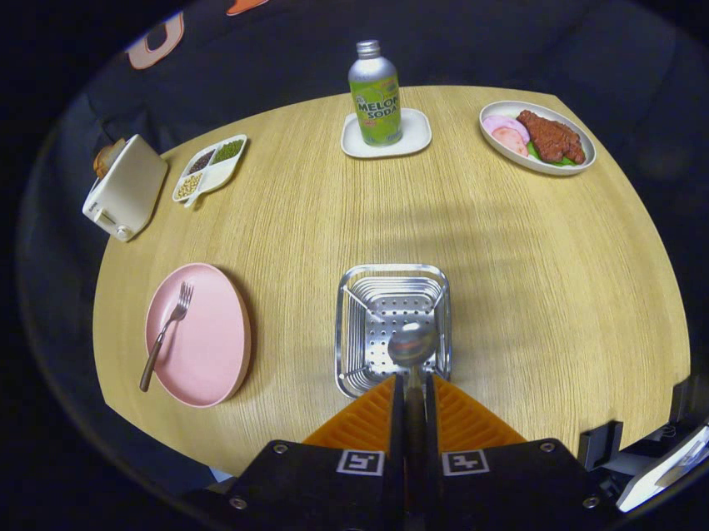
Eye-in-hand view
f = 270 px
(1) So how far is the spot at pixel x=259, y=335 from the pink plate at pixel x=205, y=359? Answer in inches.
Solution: 3.8 in
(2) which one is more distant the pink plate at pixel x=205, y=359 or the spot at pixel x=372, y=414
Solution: The pink plate at pixel x=205, y=359
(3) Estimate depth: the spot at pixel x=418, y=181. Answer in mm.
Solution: 334 mm
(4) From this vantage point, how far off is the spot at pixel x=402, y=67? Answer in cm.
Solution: 47.4 cm
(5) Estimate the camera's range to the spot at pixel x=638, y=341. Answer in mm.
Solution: 171 mm
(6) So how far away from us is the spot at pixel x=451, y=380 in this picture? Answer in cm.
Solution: 22.4 cm
